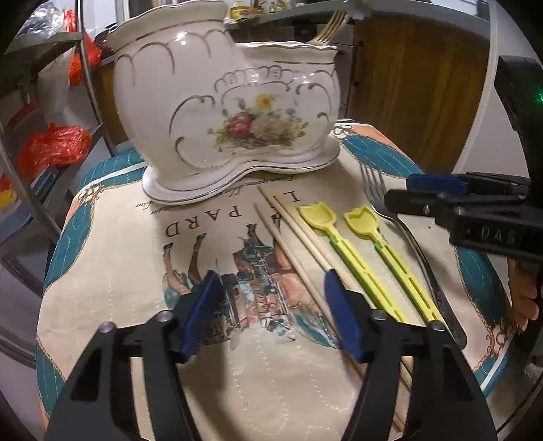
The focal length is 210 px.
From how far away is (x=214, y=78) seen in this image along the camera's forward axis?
0.319 ft

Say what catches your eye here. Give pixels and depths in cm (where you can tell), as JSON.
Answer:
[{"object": "yellow scoops", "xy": [341, 238], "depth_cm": 13.9}, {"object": "chopsticks", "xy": [307, 242], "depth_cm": 14.2}, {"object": "gold fork", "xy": [329, 26]}, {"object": "holder", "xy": [224, 111], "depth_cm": 11.5}]

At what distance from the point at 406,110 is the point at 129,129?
21.14 inches

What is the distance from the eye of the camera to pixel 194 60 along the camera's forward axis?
0.277 feet

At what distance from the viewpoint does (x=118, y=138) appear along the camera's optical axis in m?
1.208

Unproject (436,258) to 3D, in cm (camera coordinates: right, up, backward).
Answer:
(13.0, -2.9, -12.7)

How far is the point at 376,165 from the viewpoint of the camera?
20.7 centimetres

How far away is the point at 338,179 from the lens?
7.53 inches

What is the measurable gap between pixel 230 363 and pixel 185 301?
1.67 inches

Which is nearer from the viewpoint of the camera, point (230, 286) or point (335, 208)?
point (230, 286)

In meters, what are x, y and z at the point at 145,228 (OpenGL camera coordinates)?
(-0.104, -0.007, -0.153)

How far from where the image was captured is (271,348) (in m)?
0.097

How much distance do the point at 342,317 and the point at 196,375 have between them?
0.081m

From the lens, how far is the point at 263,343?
0.324ft

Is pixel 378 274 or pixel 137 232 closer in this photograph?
pixel 378 274

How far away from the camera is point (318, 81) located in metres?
0.117

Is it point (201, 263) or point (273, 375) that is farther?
point (201, 263)

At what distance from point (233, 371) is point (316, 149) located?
16.9cm
